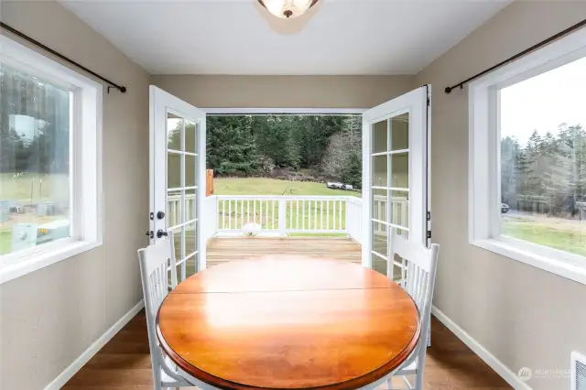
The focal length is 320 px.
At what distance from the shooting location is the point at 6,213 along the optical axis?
1.72 meters

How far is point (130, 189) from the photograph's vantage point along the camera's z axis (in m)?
2.83

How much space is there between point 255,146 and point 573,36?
7417 mm

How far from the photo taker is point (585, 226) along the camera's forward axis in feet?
5.46

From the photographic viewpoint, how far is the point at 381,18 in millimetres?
2119

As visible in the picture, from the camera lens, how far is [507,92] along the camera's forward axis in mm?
2209

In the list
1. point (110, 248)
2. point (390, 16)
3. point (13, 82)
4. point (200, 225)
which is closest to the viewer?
point (13, 82)

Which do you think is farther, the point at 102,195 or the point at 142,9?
the point at 102,195

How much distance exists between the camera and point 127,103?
2.76m

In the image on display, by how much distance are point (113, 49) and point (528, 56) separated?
2.89 metres

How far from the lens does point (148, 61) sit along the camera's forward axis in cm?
288

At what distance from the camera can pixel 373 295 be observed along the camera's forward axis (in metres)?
1.41

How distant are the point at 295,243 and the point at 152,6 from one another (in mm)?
4394

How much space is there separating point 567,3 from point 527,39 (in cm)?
25

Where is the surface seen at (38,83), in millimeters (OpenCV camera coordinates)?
(-1541, -675, 1928)

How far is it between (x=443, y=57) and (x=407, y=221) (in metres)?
1.43

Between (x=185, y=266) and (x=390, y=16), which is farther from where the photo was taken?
(x=185, y=266)

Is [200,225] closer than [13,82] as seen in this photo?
No

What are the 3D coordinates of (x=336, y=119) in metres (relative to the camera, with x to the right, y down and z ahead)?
(1.14, -1.99, 8.36)

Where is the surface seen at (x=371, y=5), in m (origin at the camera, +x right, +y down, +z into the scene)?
(0.48, -1.17, 1.97)

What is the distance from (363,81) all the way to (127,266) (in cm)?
285

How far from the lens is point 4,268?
5.24 ft

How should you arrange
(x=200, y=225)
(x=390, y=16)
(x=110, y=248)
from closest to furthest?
(x=390, y=16) < (x=110, y=248) < (x=200, y=225)
